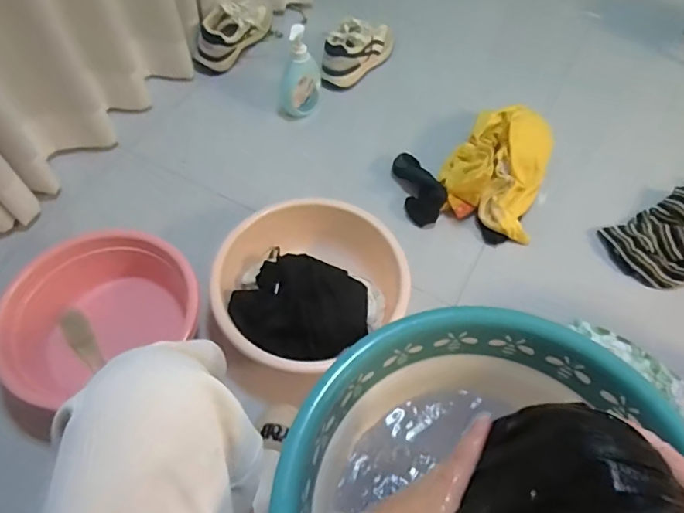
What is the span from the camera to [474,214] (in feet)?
3.319

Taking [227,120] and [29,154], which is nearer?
[29,154]

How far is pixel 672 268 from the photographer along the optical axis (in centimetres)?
94.4

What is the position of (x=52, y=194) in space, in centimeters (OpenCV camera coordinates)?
(-58.4, -12.6, 98.8)

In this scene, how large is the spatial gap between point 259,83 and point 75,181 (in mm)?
522

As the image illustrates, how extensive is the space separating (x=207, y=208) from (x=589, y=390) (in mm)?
861

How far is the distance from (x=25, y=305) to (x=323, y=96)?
796mm

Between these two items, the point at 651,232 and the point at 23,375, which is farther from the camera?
the point at 651,232

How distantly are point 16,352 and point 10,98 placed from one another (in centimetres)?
49.2

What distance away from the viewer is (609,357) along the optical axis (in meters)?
0.462

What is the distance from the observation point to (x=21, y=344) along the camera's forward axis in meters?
0.775

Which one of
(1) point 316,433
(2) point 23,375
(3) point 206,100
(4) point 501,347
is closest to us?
(1) point 316,433

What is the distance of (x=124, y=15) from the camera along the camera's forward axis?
41.12 inches

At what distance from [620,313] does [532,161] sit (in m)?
0.350

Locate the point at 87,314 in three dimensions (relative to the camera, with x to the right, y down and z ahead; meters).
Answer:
(-0.447, 0.102, 0.860)

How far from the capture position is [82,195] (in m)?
1.010

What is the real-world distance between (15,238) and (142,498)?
82.4cm

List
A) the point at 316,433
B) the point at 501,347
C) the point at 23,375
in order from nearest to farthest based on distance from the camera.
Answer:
the point at 316,433, the point at 501,347, the point at 23,375

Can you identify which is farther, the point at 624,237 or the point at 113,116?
the point at 113,116

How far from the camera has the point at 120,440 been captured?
13.22 inches

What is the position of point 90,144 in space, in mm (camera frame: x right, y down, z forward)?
(-545, -242, 1060)

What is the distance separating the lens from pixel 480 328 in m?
0.486

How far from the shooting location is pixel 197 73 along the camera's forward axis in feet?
4.052
